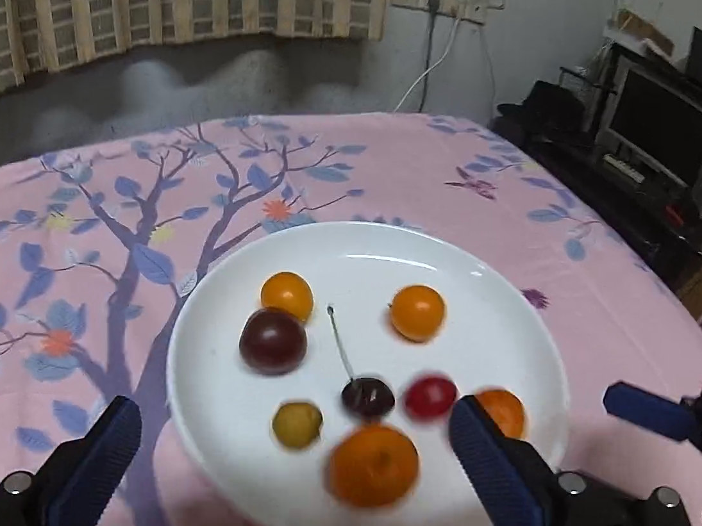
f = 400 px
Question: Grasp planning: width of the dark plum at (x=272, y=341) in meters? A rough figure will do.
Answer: 0.04

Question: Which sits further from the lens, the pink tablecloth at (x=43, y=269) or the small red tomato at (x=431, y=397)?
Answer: pink tablecloth

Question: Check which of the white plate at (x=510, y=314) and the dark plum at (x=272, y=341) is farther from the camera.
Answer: white plate

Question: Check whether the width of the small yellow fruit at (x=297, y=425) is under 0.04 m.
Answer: yes

